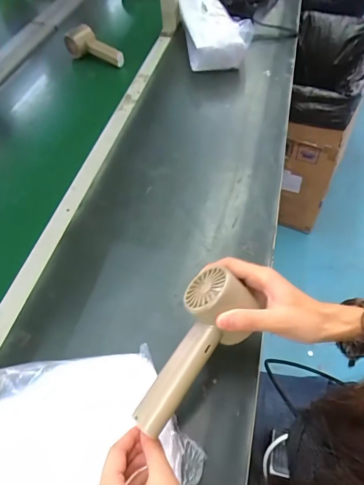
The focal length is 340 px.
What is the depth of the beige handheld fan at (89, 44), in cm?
76.1
